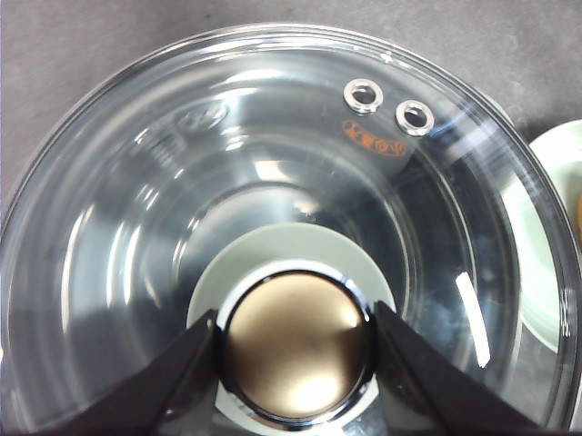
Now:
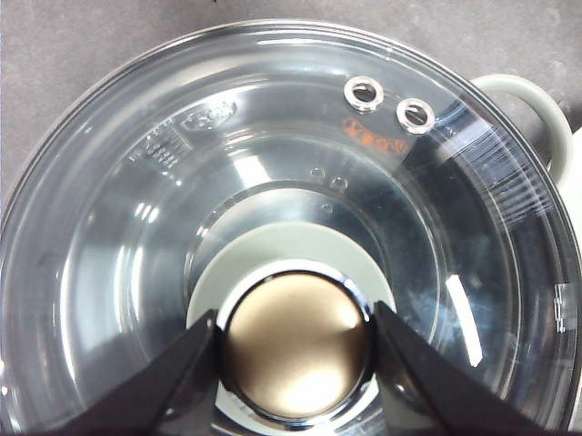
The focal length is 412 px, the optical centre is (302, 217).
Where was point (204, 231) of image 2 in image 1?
[195, 223]
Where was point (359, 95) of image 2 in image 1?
moved
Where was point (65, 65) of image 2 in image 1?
[65, 70]
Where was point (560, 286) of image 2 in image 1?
moved
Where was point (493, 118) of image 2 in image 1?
moved
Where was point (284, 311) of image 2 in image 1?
moved
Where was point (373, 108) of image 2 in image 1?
moved
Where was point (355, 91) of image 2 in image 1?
moved
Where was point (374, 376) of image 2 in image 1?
moved
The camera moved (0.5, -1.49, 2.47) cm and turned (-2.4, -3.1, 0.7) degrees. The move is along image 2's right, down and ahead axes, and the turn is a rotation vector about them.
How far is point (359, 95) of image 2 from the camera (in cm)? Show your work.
Match in image 1: it moved, so can't triangulate
Depth: about 17.5 cm
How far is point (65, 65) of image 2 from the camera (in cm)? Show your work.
Match in image 1: (65, 70)
Lens distortion: small
With the camera's turn undone = (65, 70) rotated by (2.4, 3.1, -0.7) degrees = (89, 58)
Shift in x = 89 - 65 = 24 px
Pixels from centre = 89 - 302 = -213 px
Depth = (focal length * move right - pixels from centre * move ahead) / shift = (412 * 0.5 - (-213) * 2.47) / 24 = (206 - (-526.11)) / 24 = 732.11 / 24 = 30.5 cm
